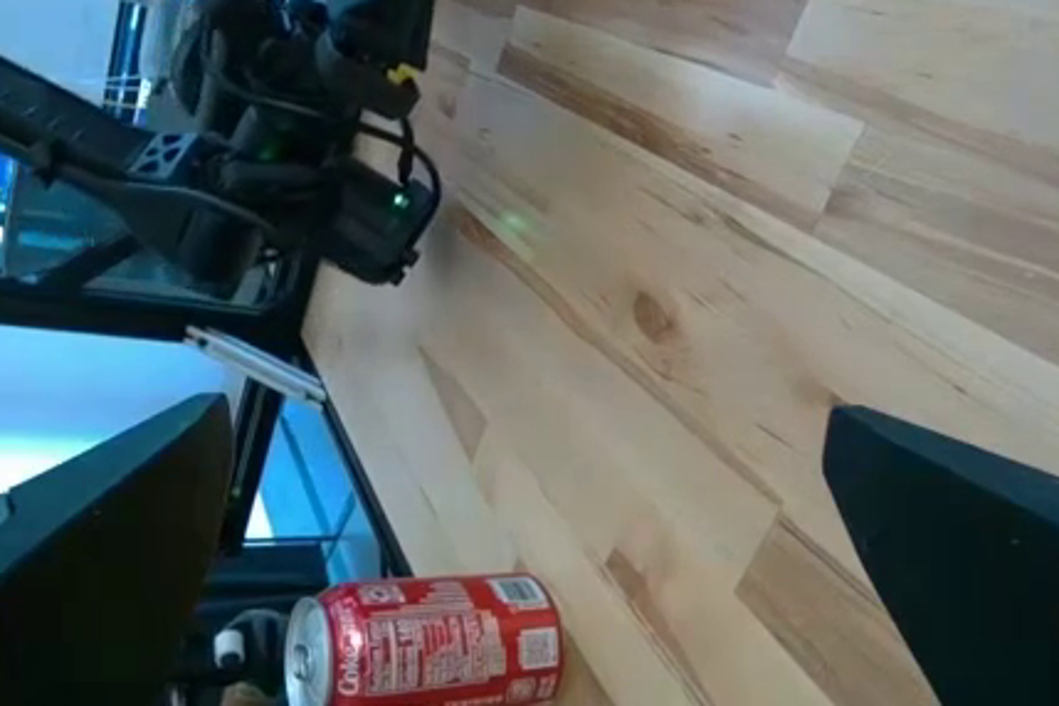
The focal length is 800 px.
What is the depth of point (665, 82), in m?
0.378
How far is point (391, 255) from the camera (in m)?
0.509
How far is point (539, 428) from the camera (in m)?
0.434
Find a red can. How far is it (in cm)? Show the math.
Location: (420, 655)
Endpoints: (288, 664), (561, 648)
Size in pixels = √((561 - 288)² + (664 - 648)²) = 273 px
Real size ≈ 12.9 cm
Depth = focal length · real size / size in pixels = 800 · 12.9 / 273 = 37.8 cm
